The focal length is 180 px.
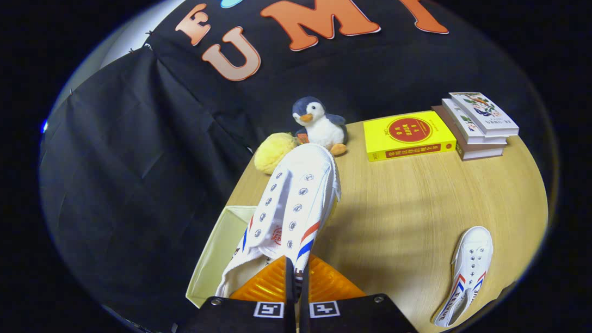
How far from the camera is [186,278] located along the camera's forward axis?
2.201 ft

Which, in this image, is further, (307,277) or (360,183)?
(360,183)

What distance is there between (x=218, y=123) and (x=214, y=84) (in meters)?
0.277

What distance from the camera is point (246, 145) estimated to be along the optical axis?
1.099m

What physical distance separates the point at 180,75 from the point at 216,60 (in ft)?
1.102

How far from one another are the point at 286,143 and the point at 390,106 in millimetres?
448

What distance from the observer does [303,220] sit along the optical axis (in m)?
0.129

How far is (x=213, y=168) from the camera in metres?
1.008

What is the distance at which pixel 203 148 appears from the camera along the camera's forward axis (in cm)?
96.0

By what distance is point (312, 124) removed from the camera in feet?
1.757

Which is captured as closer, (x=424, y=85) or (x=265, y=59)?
(x=424, y=85)

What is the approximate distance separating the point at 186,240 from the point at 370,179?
0.975 meters

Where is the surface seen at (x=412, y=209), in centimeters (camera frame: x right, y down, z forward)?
(24.7, 9.7, 30.9)

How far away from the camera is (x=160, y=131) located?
2.579 feet

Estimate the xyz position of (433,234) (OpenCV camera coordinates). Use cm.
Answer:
(26.7, 14.2, 24.2)

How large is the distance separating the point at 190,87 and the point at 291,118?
703mm

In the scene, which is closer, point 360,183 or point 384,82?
point 360,183

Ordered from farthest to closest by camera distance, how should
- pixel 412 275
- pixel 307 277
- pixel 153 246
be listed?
pixel 153 246, pixel 412 275, pixel 307 277

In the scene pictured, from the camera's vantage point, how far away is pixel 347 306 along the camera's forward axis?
0.054 meters

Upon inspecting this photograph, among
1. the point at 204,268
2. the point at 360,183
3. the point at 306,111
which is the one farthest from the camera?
the point at 306,111

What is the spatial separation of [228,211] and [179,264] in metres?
0.773

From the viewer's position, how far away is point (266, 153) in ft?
1.919

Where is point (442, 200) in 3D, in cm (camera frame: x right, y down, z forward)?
(31.2, 7.4, 28.0)
